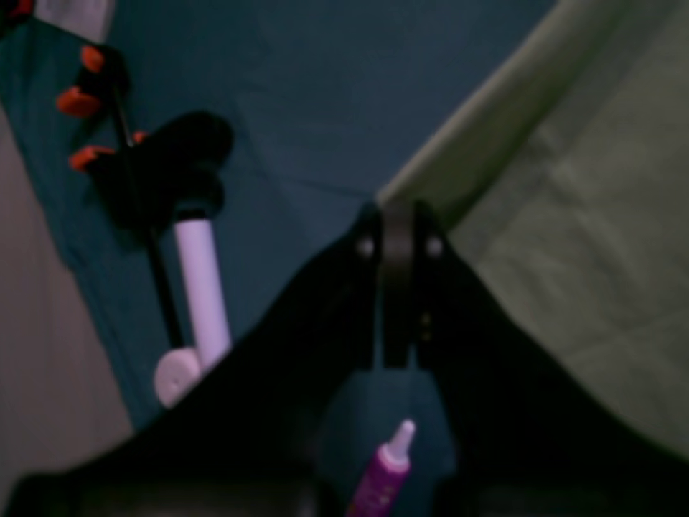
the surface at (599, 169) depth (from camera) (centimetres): 11.9
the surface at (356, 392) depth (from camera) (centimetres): 17.1
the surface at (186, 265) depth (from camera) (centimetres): 19.9
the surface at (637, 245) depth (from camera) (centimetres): 11.4
